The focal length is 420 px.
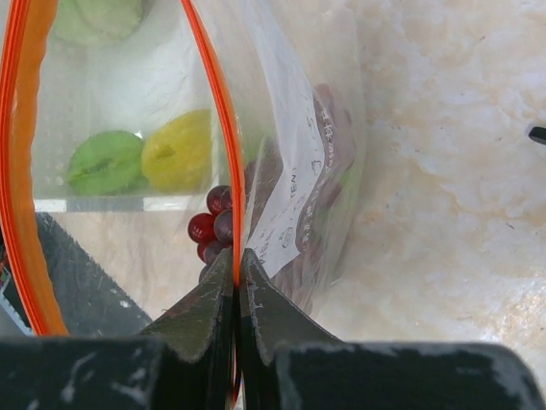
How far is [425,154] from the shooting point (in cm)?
32.0

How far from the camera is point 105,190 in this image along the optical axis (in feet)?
1.171

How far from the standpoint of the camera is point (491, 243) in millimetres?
306

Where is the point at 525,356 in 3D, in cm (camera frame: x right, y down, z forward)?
(17.5, 10.6, 29.9)

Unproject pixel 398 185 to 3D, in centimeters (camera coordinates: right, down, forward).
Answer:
(9.6, -1.5, 32.7)

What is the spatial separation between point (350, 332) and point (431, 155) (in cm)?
15.3

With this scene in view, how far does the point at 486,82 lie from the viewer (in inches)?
12.01

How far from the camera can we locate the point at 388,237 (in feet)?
1.084

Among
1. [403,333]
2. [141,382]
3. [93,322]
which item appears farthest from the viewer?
[93,322]

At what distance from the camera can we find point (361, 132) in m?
0.334

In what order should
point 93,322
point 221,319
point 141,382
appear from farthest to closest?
point 93,322 → point 221,319 → point 141,382

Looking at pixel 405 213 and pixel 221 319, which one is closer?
pixel 221 319

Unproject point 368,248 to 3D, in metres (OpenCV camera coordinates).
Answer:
(0.075, 0.035, 0.335)

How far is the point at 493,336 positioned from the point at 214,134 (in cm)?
25.4

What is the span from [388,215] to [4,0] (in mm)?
514

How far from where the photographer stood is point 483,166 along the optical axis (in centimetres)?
30.7

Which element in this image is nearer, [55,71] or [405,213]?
[405,213]

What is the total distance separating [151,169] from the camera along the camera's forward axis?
352 mm

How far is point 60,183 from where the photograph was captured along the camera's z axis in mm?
391

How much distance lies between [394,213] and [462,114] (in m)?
0.088

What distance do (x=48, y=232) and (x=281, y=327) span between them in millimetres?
455

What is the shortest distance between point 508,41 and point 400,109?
8.4 centimetres
